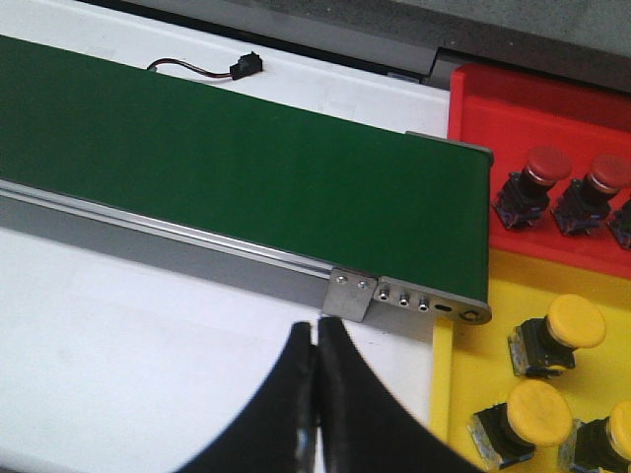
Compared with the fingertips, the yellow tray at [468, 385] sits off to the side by 11.7 centimetres right.
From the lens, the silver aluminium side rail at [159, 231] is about 35.6 centimetres away.
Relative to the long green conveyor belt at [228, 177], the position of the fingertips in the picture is lower.
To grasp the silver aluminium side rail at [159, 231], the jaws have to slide left.
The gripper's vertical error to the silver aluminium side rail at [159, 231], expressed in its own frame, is 5.8 centimetres down.
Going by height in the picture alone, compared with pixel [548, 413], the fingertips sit higher.
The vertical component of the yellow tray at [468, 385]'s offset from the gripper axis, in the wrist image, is 17.4 centimetres down.
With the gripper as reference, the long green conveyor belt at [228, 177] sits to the left.
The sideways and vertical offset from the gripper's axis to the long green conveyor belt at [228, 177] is 6.8 centimetres left and 2.7 centimetres down.
